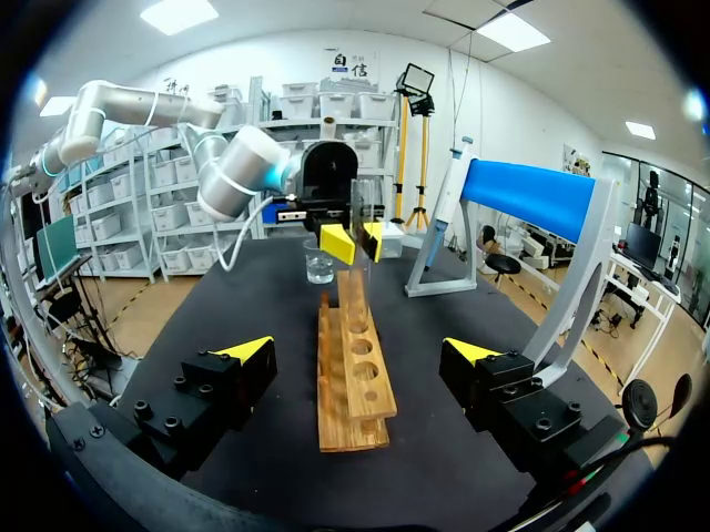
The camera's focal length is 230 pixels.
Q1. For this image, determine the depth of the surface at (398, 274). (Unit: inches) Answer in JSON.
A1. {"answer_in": 21.3}

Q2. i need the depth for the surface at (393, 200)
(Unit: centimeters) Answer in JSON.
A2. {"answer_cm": 198.5}

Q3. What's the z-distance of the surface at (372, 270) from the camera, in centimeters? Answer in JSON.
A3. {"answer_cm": 56.6}

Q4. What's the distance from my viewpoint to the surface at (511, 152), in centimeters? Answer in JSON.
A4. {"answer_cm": 242.8}

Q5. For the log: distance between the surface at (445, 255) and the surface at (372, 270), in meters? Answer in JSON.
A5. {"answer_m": 0.236}

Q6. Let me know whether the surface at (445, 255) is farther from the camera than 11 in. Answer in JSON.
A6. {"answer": true}

